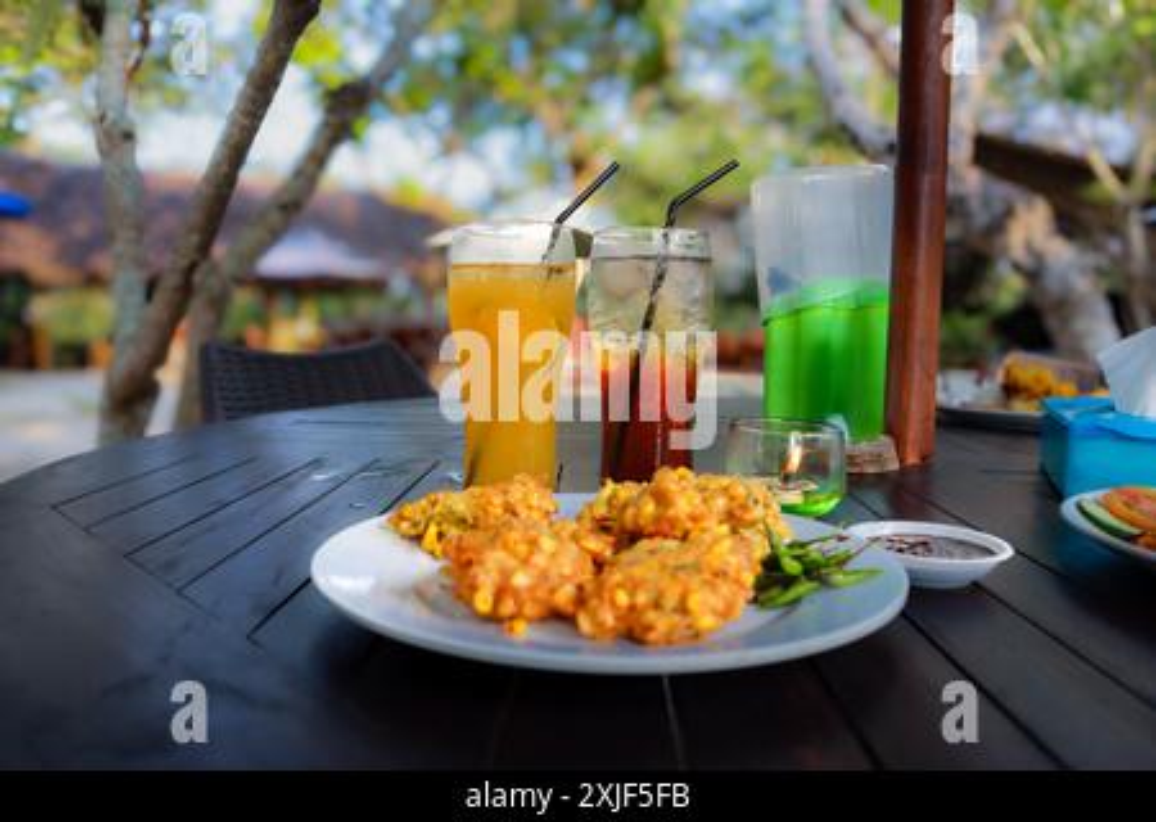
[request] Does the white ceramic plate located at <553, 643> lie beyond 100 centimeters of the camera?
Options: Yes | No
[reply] No
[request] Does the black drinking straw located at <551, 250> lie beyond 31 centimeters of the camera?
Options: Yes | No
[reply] Yes
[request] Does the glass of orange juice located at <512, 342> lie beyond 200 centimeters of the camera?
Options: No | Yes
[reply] No
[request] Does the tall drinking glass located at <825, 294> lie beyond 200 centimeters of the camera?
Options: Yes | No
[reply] No
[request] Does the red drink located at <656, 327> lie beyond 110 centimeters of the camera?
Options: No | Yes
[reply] No
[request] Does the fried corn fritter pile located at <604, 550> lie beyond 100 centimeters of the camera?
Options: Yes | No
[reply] No
